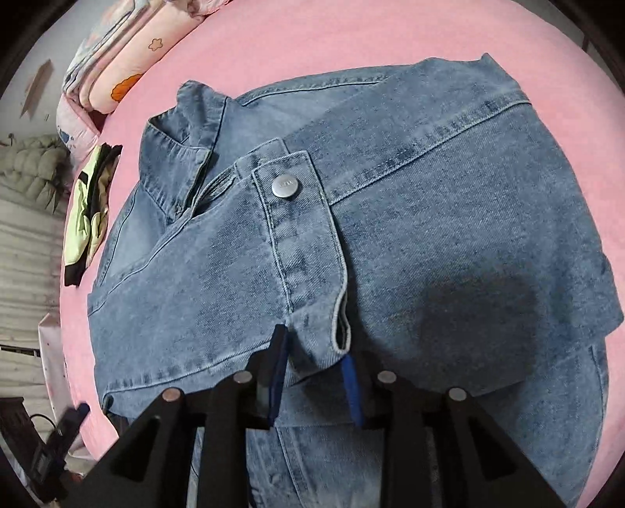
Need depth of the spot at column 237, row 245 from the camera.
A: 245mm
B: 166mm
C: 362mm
B
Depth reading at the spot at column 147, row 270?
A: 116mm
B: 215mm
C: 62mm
B
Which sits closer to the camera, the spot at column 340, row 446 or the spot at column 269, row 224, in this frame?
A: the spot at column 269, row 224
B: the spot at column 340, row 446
B
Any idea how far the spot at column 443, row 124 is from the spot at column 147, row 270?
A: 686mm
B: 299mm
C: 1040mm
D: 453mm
B
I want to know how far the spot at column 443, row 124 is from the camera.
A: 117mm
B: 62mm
A
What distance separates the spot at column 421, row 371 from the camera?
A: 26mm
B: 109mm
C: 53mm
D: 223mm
B
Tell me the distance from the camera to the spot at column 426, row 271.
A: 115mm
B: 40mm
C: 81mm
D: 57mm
A
